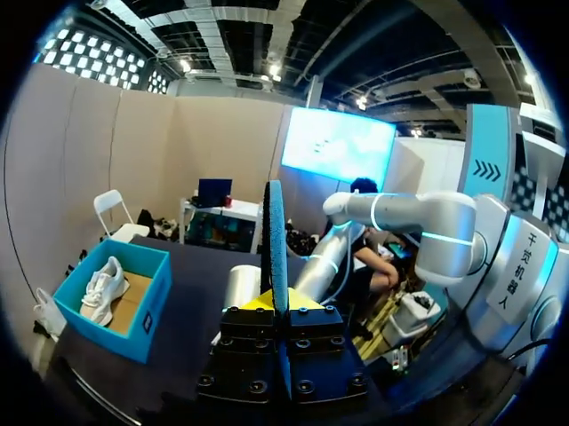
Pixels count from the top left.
* **the spot at (278, 174) range from camera:** 2.08 meters
* **the spot at (156, 305) depth from viewpoint:** 0.42 meters
* **range to the spot at (369, 281):** 1.07 meters
* **the spot at (295, 205)/the spot at (434, 201) farther from lens:** The spot at (295, 205)
* **the spot at (187, 216) depth from viewpoint:** 1.72 meters
* **the spot at (356, 127) depth from viewpoint:** 1.42 meters
* **the spot at (187, 216) ↔ the spot at (295, 205) distance:** 1.19 meters
